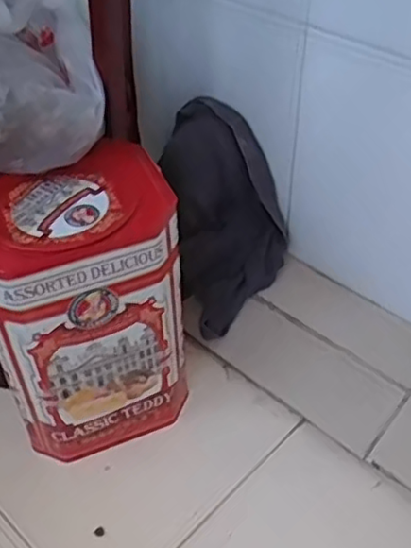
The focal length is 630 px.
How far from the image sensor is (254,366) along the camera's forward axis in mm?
702

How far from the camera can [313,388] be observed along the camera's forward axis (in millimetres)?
669

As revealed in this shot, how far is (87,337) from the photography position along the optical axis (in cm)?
52.6

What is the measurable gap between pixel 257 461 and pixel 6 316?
30.5 cm

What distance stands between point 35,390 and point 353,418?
0.321 meters

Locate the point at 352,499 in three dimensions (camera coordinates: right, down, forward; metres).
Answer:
(0.141, 0.216, 0.599)

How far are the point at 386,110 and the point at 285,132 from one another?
13.1cm

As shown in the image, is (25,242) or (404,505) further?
(404,505)

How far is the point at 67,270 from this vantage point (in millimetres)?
472

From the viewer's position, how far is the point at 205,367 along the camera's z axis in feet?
2.364

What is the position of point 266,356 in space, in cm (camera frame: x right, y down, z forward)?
(6.8, 9.2, 69.7)

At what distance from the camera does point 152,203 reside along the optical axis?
1.667 ft

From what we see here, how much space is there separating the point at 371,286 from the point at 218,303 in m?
0.183

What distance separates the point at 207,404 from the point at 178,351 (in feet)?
0.357

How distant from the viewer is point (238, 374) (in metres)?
0.710

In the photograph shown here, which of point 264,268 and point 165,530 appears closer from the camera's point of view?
point 165,530

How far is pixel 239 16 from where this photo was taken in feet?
2.147

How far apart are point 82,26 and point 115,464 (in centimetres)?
41.7

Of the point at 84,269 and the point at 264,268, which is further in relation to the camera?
the point at 264,268

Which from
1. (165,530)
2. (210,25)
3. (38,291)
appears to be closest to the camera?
(38,291)

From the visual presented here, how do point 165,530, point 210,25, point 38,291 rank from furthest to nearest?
point 210,25 → point 165,530 → point 38,291

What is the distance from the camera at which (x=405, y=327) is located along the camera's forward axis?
27.84 inches

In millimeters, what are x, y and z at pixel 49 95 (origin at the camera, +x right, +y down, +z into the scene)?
(-125, -142, 501)
